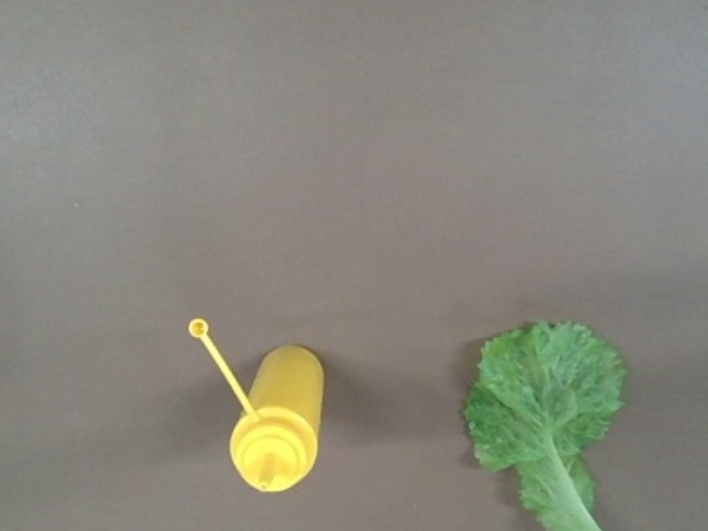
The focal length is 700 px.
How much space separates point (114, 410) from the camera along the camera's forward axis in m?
0.512

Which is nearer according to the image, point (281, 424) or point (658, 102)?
point (281, 424)

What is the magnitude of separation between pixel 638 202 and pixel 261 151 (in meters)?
0.266

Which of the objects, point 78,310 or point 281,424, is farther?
point 78,310

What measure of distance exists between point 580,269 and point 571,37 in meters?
0.159

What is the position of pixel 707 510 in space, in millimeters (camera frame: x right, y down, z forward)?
(272, 188, 531)

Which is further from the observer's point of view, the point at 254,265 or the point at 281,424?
the point at 254,265

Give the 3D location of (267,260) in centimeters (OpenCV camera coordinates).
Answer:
(-6.2, -0.3, 50.0)

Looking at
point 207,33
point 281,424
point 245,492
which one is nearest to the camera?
point 281,424

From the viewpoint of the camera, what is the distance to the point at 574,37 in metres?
0.483

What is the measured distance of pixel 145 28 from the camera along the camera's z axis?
478mm

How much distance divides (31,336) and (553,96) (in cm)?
40.8

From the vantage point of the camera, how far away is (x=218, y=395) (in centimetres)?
51.2

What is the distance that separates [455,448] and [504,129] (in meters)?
0.234

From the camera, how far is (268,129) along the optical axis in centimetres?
48.8

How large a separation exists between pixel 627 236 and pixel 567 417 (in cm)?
13.5

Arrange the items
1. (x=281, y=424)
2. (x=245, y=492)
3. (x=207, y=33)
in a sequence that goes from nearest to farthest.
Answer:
1. (x=281, y=424)
2. (x=207, y=33)
3. (x=245, y=492)

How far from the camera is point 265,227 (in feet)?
1.629

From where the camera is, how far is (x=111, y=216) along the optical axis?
19.45 inches

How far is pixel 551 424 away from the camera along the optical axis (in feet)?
1.616

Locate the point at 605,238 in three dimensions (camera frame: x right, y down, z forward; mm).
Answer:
(178, -19, 502)

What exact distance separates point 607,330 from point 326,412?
214 millimetres

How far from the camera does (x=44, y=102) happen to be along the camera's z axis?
1.585ft
